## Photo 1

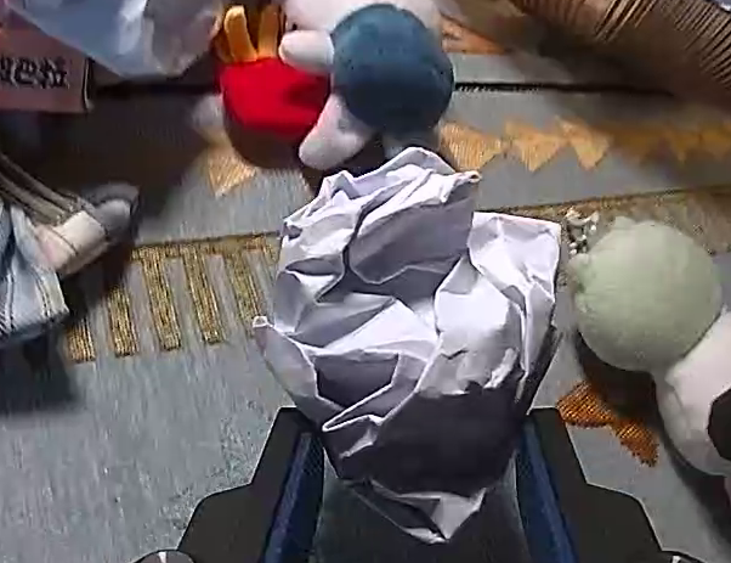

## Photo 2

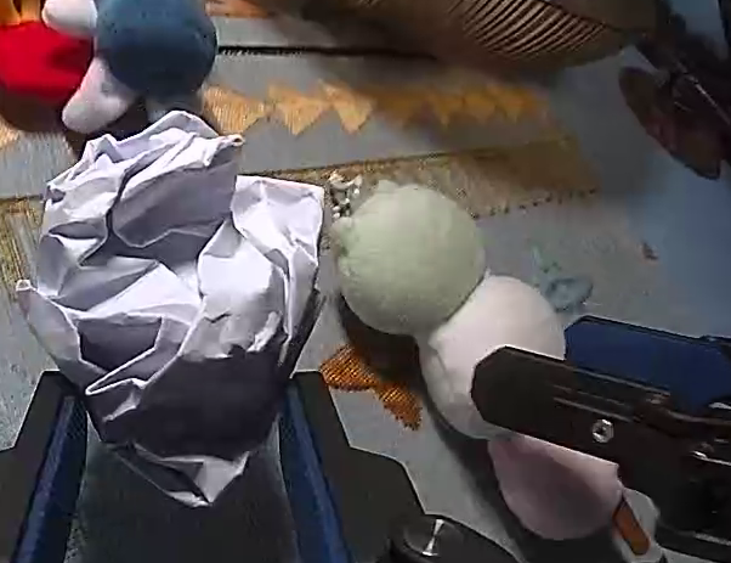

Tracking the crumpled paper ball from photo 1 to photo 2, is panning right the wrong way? yes
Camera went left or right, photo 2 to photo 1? left
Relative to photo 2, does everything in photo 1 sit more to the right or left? right
